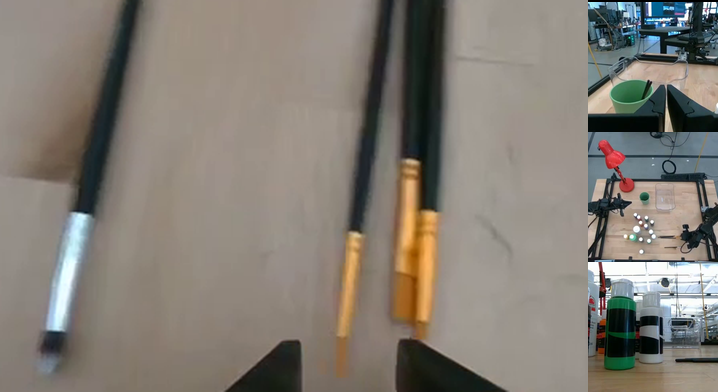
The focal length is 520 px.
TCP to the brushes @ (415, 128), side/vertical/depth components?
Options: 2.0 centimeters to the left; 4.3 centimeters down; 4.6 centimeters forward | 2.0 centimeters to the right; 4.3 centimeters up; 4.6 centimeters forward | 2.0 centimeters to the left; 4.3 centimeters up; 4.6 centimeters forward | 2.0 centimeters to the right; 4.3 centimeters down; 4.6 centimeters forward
2.0 centimeters to the right; 4.3 centimeters up; 4.6 centimeters forward
